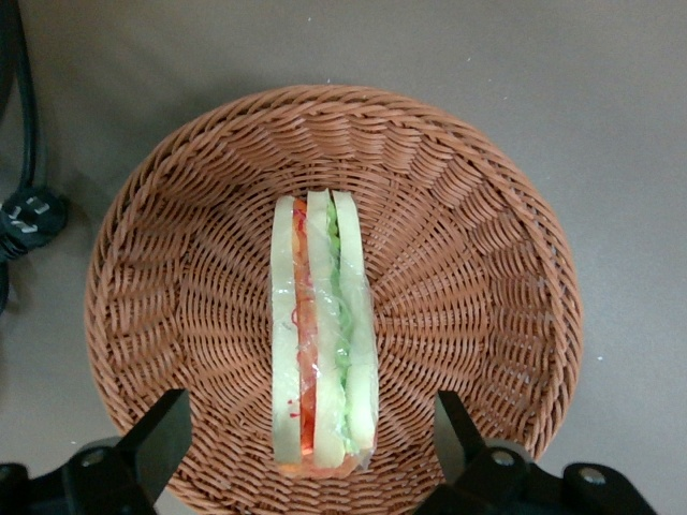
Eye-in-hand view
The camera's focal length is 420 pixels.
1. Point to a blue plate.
not found
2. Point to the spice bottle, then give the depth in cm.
not in the image
